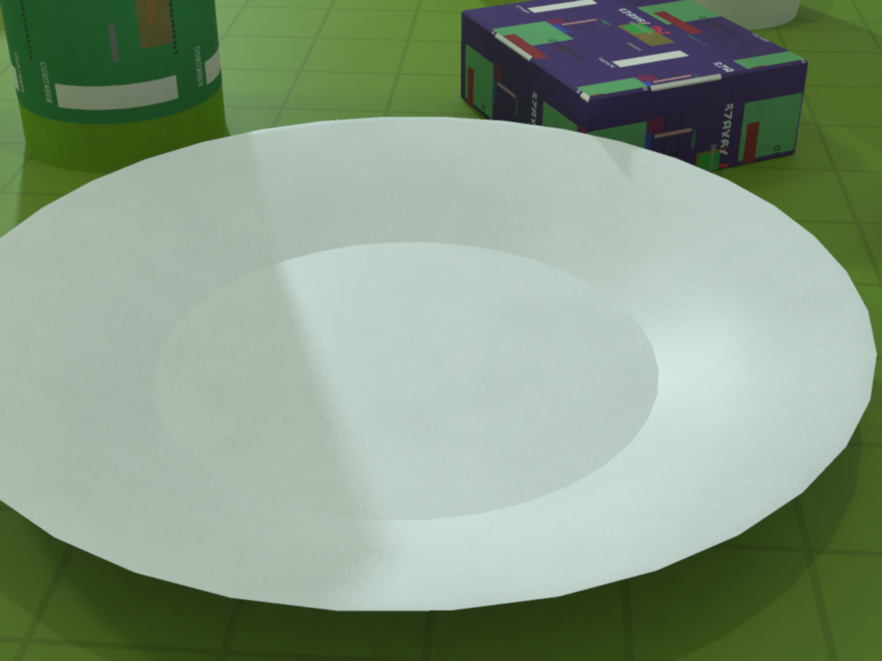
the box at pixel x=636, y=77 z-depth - 36.0 centimeters
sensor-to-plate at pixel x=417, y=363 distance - 28.5 centimeters
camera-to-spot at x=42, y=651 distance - 21.8 centimeters
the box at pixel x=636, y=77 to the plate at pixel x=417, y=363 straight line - 12.2 centimeters
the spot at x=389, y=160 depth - 34.8 centimeters
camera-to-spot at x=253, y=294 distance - 31.0 centimeters
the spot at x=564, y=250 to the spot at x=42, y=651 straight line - 16.0 centimeters
